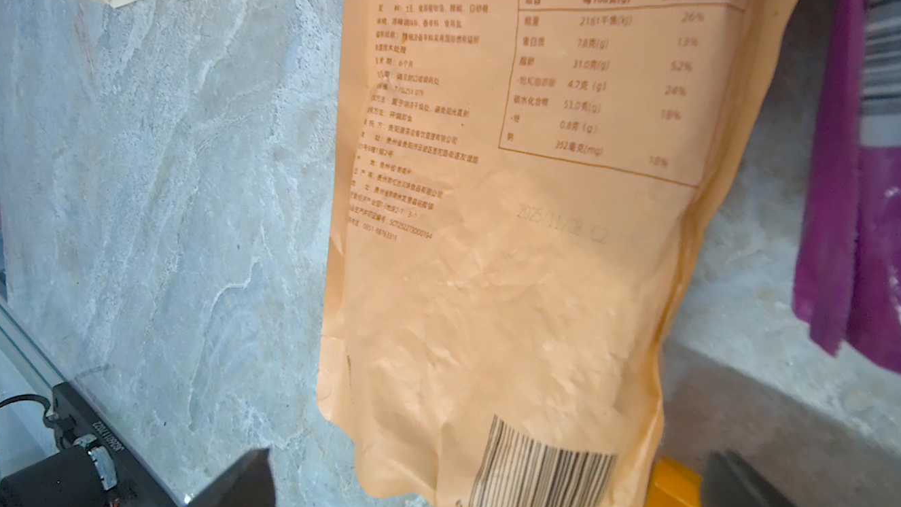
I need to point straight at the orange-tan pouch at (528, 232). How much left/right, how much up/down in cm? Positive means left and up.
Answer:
[-0.9, 1.8]
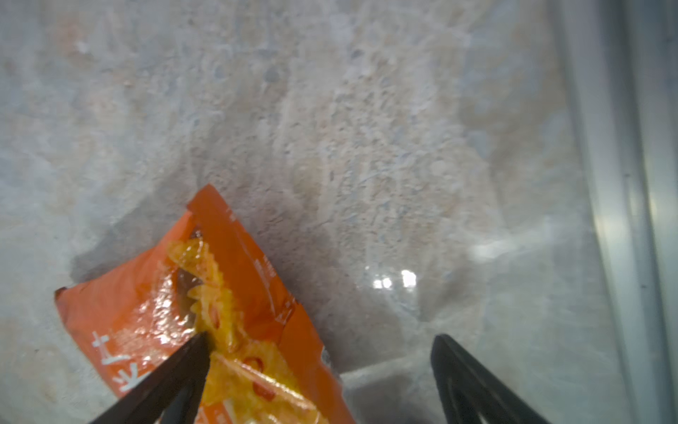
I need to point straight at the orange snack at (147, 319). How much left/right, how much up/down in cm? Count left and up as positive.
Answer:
[6.7, 1.5]
